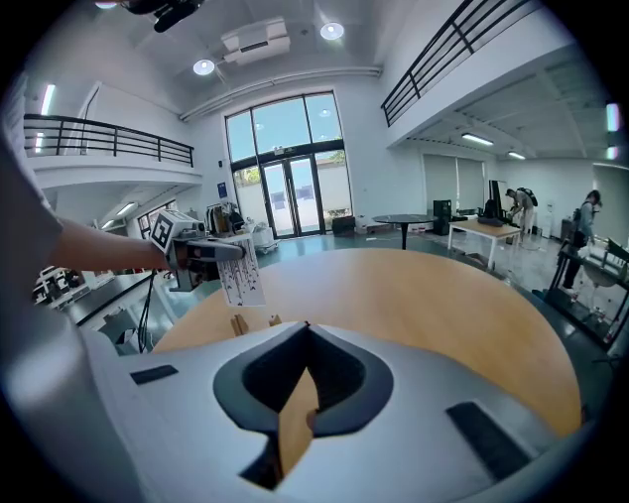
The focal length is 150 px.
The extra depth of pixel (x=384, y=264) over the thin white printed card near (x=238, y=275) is 0.23 meters.
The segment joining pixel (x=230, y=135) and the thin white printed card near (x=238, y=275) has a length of 5.32 meters.
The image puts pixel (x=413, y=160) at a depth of 3.40 meters.
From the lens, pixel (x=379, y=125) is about 3.14 meters away.
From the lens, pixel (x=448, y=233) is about 3.56 meters away.
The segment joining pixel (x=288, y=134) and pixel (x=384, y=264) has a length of 4.58 meters.
